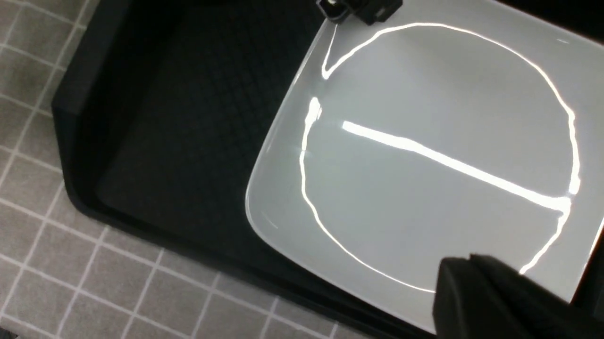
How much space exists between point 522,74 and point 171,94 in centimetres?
27.1

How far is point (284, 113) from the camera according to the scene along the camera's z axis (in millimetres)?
325

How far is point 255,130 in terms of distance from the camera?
33.5cm

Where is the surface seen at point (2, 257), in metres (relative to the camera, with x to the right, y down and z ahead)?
(-0.241, 0.063, 0.335)

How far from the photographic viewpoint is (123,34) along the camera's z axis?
1.061 feet

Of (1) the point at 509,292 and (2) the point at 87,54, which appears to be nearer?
(1) the point at 509,292

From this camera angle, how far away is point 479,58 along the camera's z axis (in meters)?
0.325

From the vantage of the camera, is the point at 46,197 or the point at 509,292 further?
the point at 46,197

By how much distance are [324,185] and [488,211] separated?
0.397ft

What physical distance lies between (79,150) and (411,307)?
27.0 centimetres

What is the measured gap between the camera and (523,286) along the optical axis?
94 mm

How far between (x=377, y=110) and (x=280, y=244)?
0.125 metres

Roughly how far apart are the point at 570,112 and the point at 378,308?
20.1 cm

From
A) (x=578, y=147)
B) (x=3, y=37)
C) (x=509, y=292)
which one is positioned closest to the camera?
(x=509, y=292)

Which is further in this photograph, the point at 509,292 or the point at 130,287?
the point at 130,287

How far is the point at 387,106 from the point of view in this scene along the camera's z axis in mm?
327

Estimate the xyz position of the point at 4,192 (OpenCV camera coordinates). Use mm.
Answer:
(-245, 12, 342)

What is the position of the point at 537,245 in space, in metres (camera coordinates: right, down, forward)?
(0.162, 0.049, 0.309)

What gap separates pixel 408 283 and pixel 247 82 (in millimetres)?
197

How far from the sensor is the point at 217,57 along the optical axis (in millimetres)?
344

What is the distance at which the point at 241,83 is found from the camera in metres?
0.340

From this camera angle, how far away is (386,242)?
31.5 cm

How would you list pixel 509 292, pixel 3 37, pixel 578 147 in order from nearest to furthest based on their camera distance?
pixel 509 292 → pixel 578 147 → pixel 3 37
